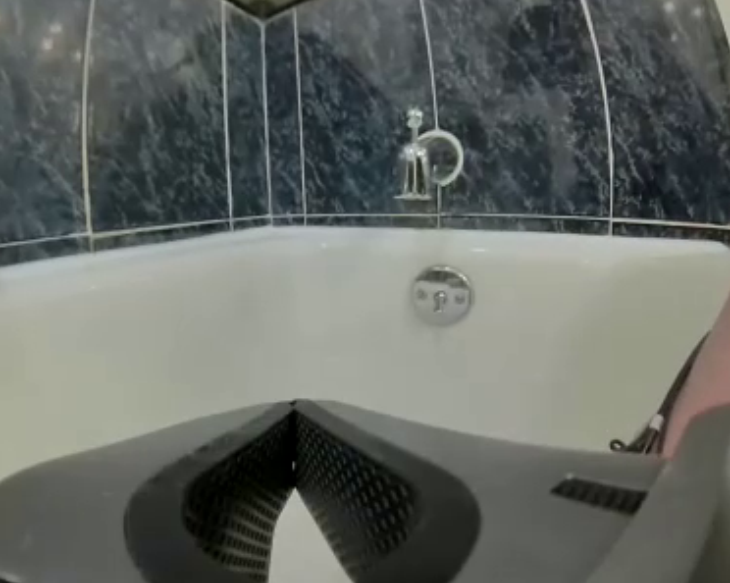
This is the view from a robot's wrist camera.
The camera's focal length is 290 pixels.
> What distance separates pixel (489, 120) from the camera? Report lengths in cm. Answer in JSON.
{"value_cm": 36.0}
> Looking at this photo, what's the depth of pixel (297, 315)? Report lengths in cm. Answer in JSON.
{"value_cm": 46.6}
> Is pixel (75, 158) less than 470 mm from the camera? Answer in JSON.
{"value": true}
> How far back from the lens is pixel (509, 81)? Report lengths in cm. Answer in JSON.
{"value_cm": 33.3}
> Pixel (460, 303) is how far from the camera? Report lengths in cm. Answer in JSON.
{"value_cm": 40.2}
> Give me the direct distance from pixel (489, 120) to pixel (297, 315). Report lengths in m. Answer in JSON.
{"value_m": 0.400}
